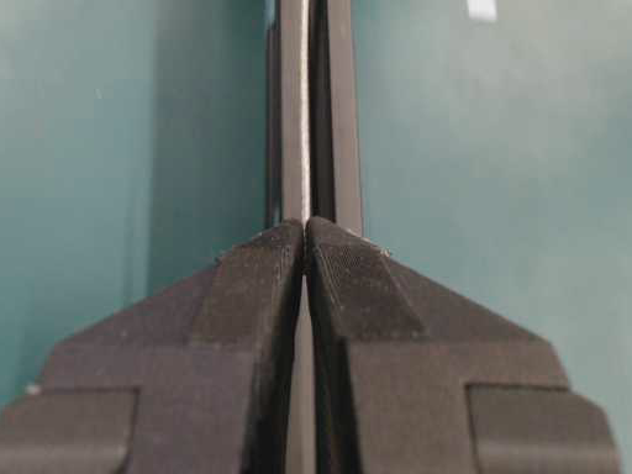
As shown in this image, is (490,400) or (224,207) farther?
(224,207)

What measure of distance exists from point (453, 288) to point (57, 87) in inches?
5.00

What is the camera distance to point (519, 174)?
0.820ft

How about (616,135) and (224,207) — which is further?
(616,135)

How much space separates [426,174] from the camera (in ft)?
0.791

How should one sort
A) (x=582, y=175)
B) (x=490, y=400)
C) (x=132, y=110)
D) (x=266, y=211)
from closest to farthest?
1. (x=490, y=400)
2. (x=266, y=211)
3. (x=132, y=110)
4. (x=582, y=175)

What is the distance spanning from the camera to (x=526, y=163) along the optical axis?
0.829ft

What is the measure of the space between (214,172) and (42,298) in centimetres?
11.6

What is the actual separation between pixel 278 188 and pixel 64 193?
2.43 inches

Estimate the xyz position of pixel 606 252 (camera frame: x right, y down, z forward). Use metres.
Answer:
(0.089, 0.005, 0.247)

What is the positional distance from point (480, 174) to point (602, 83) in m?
0.066

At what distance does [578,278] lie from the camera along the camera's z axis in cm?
12.7

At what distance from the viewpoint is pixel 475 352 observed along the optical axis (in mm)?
72

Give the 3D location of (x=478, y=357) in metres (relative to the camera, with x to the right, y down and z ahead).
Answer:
(0.014, 0.011, 0.071)

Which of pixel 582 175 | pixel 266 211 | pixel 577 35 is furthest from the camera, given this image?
pixel 577 35

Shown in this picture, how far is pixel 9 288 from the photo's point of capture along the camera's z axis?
0.373ft

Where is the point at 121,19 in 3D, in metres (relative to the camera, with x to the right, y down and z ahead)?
(-0.059, -0.066, 0.235)

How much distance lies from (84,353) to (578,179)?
21.3 centimetres

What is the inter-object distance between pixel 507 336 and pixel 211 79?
0.176 meters

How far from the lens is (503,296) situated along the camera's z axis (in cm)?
14.2

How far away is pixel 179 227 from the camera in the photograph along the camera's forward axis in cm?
21.3

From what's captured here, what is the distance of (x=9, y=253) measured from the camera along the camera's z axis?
19.8 centimetres
